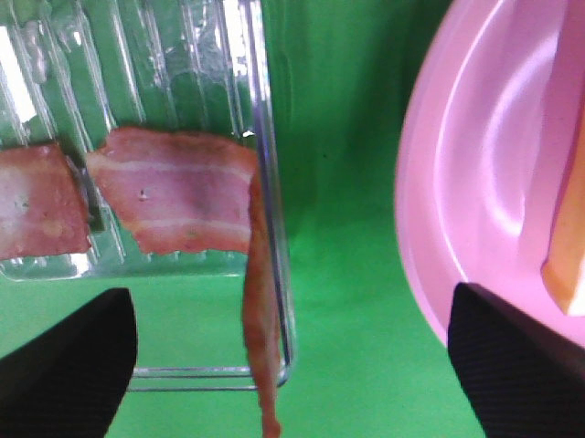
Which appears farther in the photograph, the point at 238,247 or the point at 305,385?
the point at 305,385

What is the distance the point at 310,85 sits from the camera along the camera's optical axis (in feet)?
0.474

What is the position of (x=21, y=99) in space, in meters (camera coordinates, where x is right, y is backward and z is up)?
(-0.091, -0.154, 0.033)

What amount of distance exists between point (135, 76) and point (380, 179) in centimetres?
8.9

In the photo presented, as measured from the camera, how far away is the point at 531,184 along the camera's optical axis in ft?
0.495

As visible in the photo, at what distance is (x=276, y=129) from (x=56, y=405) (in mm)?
99

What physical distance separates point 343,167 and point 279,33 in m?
0.049

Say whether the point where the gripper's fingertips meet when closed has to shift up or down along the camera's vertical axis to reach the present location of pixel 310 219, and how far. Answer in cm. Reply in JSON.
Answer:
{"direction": "up", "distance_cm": 2.4}

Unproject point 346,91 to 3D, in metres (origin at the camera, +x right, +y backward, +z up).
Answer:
(0.018, -0.145, 0.034)

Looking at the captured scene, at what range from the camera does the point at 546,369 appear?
0.265ft

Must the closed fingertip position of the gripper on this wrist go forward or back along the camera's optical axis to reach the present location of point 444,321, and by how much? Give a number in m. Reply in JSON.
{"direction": "forward", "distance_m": 0.027}

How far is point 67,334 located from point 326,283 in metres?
0.107

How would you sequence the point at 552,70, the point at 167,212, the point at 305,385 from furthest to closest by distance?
the point at 305,385
the point at 167,212
the point at 552,70

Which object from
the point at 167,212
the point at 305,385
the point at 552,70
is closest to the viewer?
the point at 552,70

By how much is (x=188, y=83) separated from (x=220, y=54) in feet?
0.048

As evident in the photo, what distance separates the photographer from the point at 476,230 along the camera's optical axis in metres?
0.157

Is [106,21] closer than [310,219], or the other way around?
[106,21]

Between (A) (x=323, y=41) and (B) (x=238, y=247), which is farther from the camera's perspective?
(B) (x=238, y=247)

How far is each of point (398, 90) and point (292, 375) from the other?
0.441 feet

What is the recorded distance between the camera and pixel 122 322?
0.111 meters

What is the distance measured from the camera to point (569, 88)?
0.446 ft

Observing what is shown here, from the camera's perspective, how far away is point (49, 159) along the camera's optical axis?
158mm

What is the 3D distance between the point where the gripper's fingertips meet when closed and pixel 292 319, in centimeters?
7.2

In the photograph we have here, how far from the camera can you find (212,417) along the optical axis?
8.76 inches

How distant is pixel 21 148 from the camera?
0.160m

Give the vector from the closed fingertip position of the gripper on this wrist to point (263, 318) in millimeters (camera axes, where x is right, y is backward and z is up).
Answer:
(-5, 33, 8)

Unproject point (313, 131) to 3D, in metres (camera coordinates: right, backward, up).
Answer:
(0.007, -0.151, 0.023)
